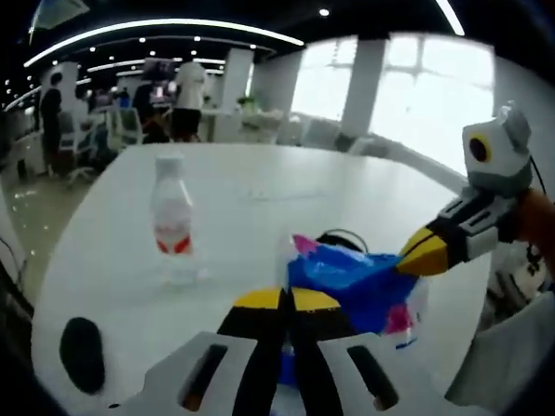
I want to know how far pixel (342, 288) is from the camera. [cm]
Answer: Depth: 12.7cm.
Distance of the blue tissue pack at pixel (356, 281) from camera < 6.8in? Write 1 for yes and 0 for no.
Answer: 1
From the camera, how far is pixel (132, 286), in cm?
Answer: Roughly 20.9cm.
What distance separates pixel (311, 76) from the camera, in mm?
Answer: Roughly 3479mm from the viewpoint.
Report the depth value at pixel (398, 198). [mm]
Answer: Pixel (398, 198) sits about 717mm away.
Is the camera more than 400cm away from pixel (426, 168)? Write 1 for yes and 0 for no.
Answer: 0
